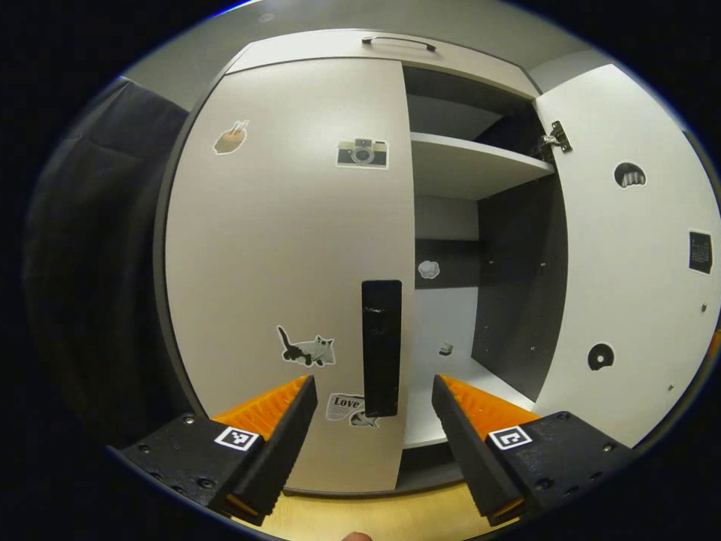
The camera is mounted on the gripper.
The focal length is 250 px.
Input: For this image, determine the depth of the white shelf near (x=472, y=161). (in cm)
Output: The white shelf near (x=472, y=161) appears at a camera distance of 27 centimetres.
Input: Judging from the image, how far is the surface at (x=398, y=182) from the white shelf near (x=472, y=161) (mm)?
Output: The segment joining the surface at (x=398, y=182) and the white shelf near (x=472, y=161) has a length of 154 millimetres.
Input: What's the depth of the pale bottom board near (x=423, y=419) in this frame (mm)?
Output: From the viewpoint of this photo, the pale bottom board near (x=423, y=419) is 292 millimetres away.
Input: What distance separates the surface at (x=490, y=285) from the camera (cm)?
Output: From the lens, the surface at (x=490, y=285) is about 46 centimetres away.
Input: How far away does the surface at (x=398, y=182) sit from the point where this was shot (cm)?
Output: The surface at (x=398, y=182) appears at a camera distance of 21 centimetres.
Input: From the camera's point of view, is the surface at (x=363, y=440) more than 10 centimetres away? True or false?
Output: True.
